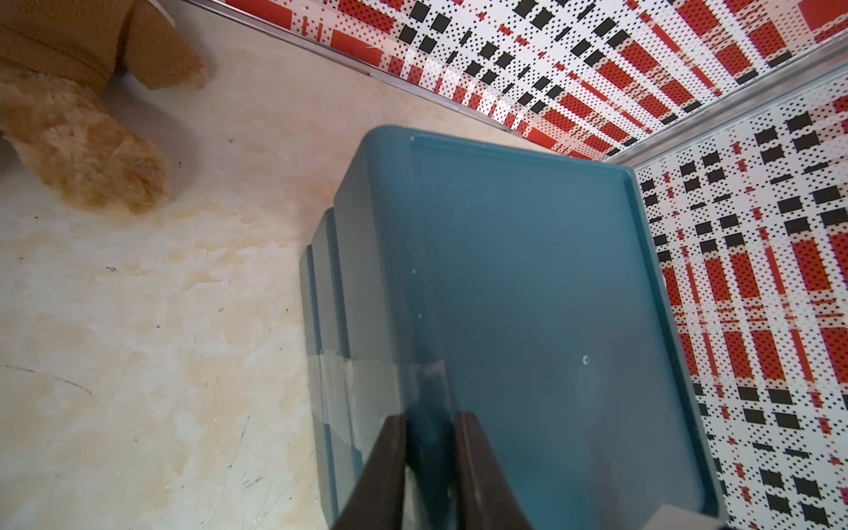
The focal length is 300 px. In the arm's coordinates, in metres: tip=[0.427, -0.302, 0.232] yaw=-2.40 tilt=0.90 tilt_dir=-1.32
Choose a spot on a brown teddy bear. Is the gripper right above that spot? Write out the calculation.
Brown teddy bear: at (84, 164)
Where the gripper would land: (425, 429)
Offset right in the image ≈ -0.159 m
Offset up in the image ≈ 0.135 m
Image right, in the arm's axes = (cos(yaw), sin(yaw)) = (cos(-2.40), sin(-2.40)) = (-0.737, -0.675)
Image up, in the arm's axes = (-sin(yaw), cos(yaw)) = (0.675, -0.737)
Move = offset right × image right + offset up × image up = -0.159 × (-0.737, -0.675) + 0.135 × (0.675, -0.737) = (0.208, 0.008) m
Target = tip + move = (0.427, -0.302) + (0.208, 0.008) = (0.635, -0.294) m
Distance to move = √(0.208² + 0.008²) = 0.208 m
Lined up (within 0.02 m)? 0.208 ≥ 0.02, so no
